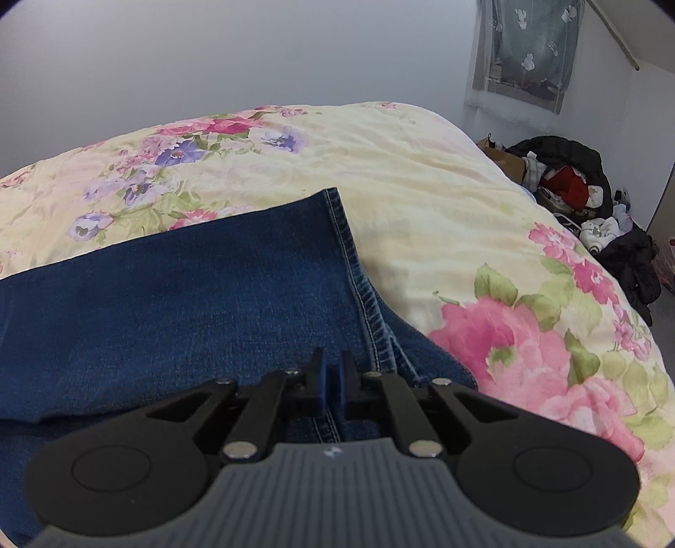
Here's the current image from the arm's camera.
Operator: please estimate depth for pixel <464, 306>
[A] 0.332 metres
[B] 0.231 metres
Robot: B
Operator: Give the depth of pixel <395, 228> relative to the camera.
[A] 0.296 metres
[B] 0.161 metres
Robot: A
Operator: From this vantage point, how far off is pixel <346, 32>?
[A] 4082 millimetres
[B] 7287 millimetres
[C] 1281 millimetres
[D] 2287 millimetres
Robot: C
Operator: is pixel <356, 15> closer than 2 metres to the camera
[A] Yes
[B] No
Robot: A
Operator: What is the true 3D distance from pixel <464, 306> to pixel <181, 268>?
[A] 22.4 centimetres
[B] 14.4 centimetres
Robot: A
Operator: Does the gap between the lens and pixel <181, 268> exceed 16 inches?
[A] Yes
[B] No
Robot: B
